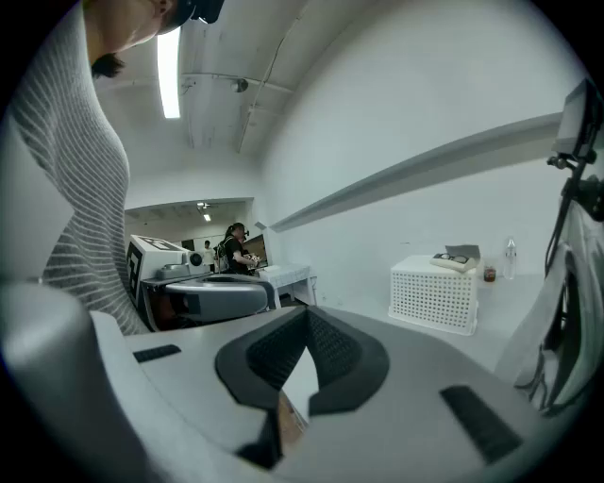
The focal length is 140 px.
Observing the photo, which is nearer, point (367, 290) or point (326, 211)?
point (367, 290)

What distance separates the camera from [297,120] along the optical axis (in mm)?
1351

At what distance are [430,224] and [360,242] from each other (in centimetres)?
54.6

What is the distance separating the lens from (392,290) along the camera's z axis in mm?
498

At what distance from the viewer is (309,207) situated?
1480mm

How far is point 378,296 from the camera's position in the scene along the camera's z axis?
1.051 meters

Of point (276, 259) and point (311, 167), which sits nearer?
point (311, 167)

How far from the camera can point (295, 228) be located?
1.960m

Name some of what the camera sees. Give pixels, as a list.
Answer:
- person [232,248]

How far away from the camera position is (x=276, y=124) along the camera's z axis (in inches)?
69.50

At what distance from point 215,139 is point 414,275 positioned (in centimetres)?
322.4

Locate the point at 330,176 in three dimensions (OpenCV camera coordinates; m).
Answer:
(0.224, -0.508, 1.127)

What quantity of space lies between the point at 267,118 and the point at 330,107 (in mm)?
1237

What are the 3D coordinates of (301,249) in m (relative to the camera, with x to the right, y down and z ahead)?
(-0.031, 0.161, 1.912)

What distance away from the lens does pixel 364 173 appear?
2.840ft

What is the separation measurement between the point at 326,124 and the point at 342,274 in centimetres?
140.6

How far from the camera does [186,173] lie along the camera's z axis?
1949 mm

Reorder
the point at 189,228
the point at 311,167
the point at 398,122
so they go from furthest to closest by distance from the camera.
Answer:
the point at 189,228 > the point at 311,167 > the point at 398,122
